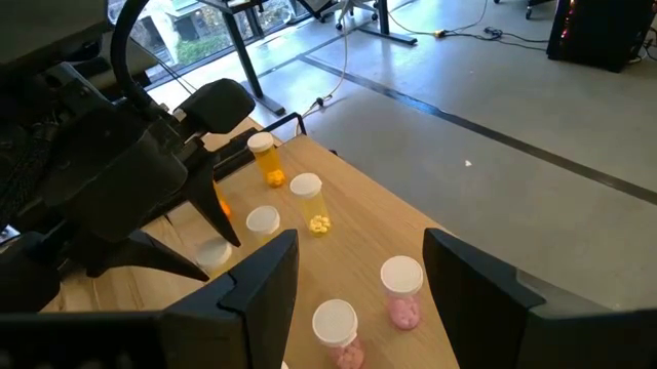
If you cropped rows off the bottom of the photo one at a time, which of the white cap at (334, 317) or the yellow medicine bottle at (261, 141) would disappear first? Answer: the white cap
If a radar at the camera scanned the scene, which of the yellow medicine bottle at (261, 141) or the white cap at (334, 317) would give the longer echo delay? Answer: the yellow medicine bottle
